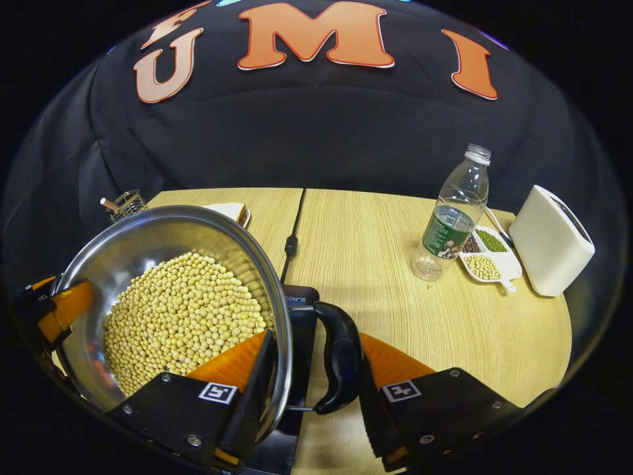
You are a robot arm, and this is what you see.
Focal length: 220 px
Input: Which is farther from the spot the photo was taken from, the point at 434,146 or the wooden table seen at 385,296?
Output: point at 434,146
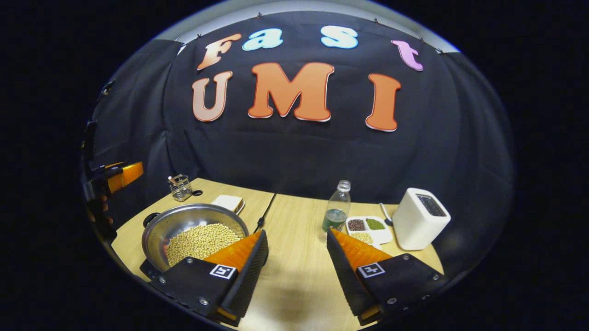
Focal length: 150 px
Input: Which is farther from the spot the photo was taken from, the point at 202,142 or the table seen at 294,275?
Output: point at 202,142
